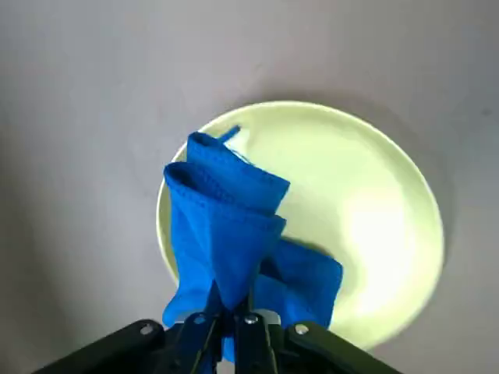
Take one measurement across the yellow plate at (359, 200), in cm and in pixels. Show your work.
Physical size ≈ 8.7 cm
Edges: (289, 236), (409, 158)
Size in pixels = √((409 − 289)² + (236 − 158)²) = 143 px
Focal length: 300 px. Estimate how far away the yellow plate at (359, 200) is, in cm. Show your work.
Distance = focal length × physical size / size in pixels = 300 × 8.7 / 143 = 18.3 cm
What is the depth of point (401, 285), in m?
0.196
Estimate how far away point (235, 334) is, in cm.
10.7
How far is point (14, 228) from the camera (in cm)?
28.4
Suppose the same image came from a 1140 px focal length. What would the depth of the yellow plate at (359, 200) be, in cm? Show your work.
Distance = focal length × physical size / size in pixels = 1140 × 8.7 / 143 = 69.4 cm
